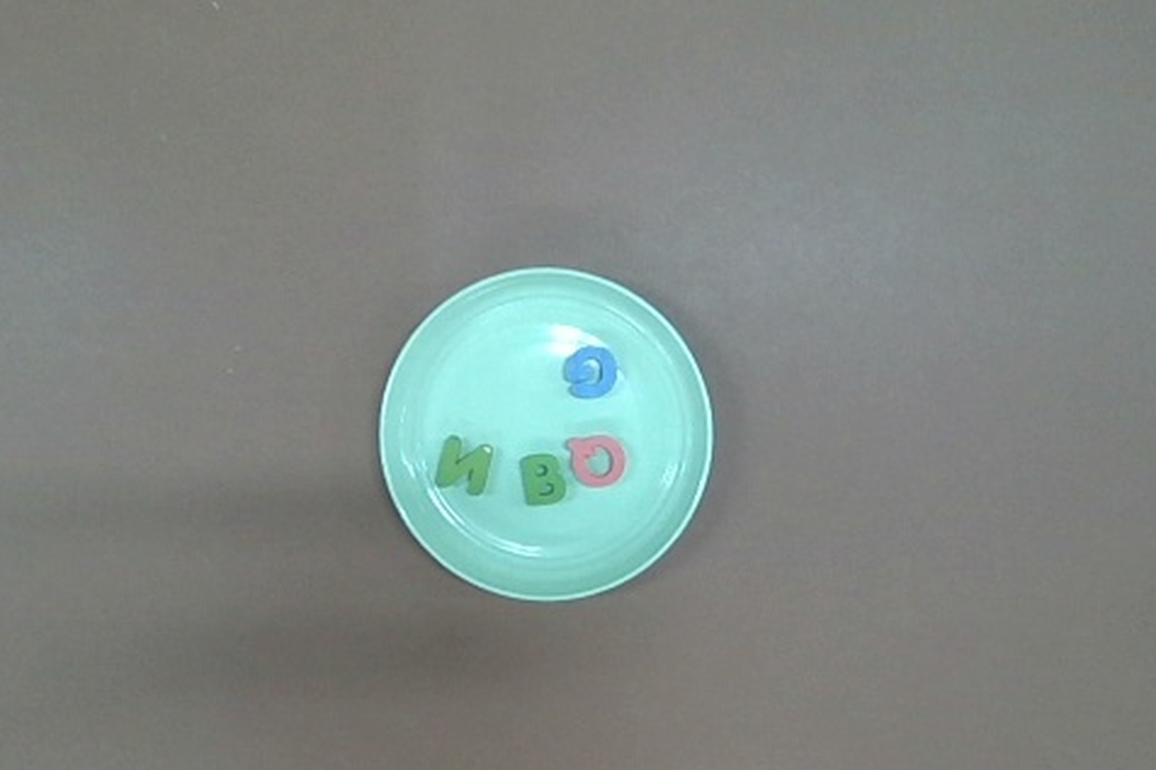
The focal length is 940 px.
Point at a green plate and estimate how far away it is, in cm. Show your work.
Position in the image: (520, 557)
Edge pixels: (377, 434), (712, 434)
Size in pixels = 712 - 377 = 335 px
Real size ~ 19.9 cm
Depth = focal length * real size / size in pixels = 940 * 19.9 / 335 = 55.8 cm
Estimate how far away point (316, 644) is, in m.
0.610
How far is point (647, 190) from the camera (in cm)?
55.4
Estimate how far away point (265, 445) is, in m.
0.588
